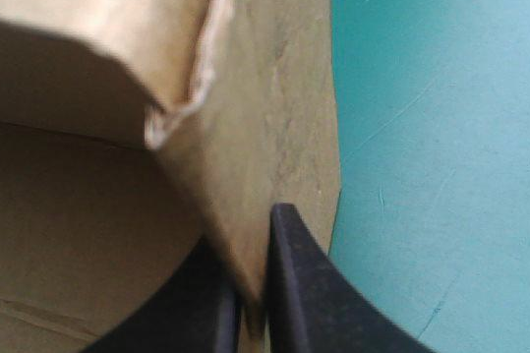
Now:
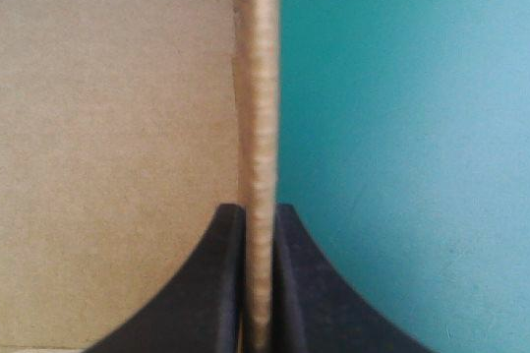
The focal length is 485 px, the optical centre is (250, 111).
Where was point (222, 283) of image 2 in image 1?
on the gripper
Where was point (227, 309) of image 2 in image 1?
on the gripper
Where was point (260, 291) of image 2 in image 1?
moved
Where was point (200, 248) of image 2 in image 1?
on the gripper
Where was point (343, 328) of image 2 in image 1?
on the gripper
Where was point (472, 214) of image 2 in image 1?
[436, 53]
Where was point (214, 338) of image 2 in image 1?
on the gripper
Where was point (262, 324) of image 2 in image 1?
moved
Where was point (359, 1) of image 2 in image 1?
out of view
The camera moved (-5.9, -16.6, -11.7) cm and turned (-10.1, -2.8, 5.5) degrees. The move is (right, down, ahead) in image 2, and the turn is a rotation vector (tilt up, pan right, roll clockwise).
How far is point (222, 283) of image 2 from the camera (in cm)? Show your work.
In image 1: it moves with the camera, so can't triangulate
Depth by eye ≈ 8.2 cm
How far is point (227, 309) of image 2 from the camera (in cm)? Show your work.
In image 1: it moves with the camera, so can't triangulate
Depth by eye ≈ 7.5 cm
